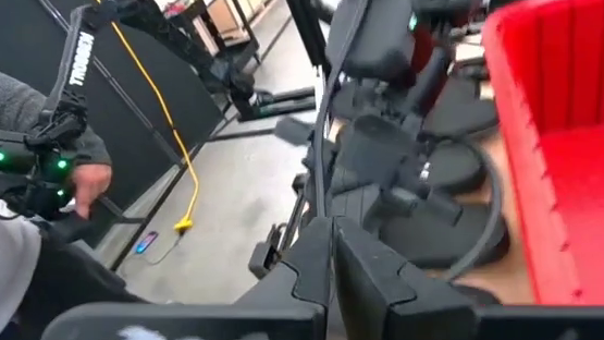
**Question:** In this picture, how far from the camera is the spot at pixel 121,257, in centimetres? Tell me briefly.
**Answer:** From where the picture was taken, the spot at pixel 121,257 is about 203.7 centimetres away.

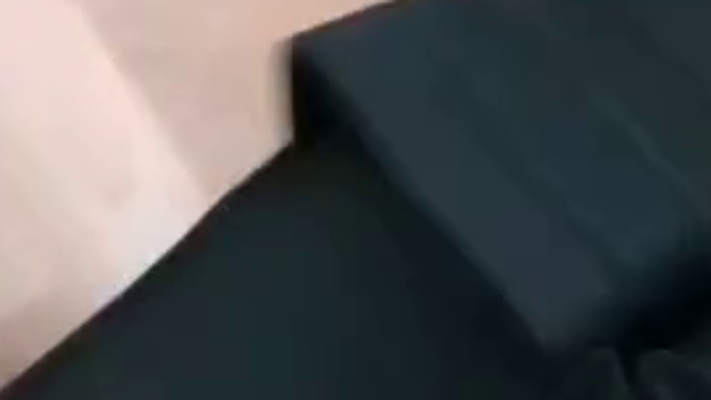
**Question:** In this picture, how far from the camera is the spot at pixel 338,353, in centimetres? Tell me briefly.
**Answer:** From where the picture was taken, the spot at pixel 338,353 is about 22.0 centimetres away.

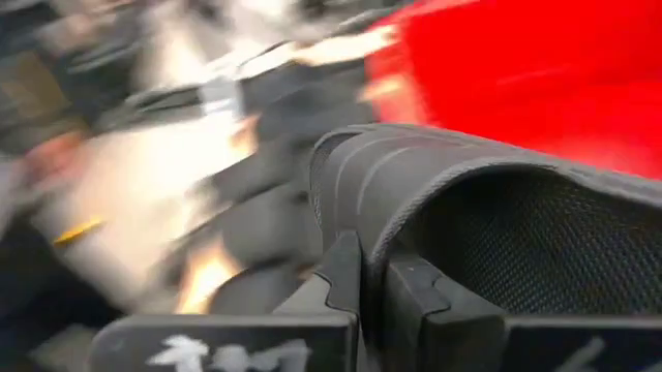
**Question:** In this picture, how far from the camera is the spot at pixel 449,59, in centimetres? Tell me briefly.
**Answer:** From where the picture was taken, the spot at pixel 449,59 is about 47.9 centimetres away.

